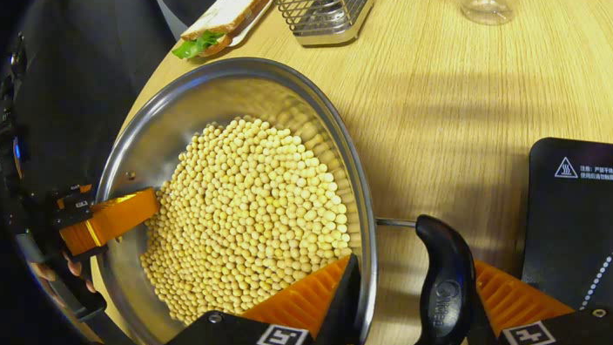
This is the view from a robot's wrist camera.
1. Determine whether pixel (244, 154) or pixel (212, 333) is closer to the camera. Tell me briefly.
Going with pixel (212, 333).
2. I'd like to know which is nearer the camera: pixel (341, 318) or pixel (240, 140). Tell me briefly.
Should be pixel (341, 318).
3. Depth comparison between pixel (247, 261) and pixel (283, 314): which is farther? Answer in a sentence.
Pixel (247, 261) is further away.
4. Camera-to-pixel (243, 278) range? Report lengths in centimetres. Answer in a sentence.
It's about 21.2 cm away.
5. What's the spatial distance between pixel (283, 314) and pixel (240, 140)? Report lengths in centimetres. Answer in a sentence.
It comes to 17.7 cm.
